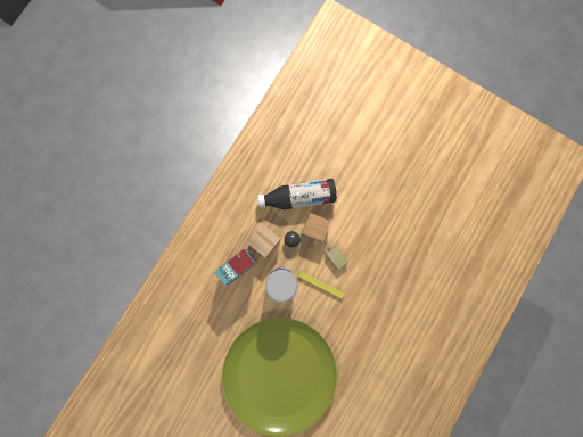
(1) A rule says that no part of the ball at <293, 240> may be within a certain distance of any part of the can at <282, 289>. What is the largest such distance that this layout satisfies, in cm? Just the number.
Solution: 4.9
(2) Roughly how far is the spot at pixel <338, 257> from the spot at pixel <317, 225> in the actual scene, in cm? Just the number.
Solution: 9.3
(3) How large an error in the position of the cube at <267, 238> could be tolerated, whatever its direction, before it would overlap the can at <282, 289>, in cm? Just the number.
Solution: 3.4
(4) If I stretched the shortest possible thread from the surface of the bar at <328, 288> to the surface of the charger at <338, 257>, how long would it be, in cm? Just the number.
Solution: 4.0
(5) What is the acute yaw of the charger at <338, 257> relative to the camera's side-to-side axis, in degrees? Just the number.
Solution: 53
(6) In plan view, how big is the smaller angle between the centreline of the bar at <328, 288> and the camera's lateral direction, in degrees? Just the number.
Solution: 27
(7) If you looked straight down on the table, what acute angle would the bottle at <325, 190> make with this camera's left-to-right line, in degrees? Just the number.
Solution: 9
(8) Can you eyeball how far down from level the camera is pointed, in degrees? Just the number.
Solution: 84
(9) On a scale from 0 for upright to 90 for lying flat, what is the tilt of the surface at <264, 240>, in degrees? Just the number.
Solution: 90
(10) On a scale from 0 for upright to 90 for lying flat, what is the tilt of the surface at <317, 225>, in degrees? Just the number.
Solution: 90
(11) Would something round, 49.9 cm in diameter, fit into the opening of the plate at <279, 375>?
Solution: no
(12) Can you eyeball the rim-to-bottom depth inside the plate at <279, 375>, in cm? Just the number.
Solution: 2.2
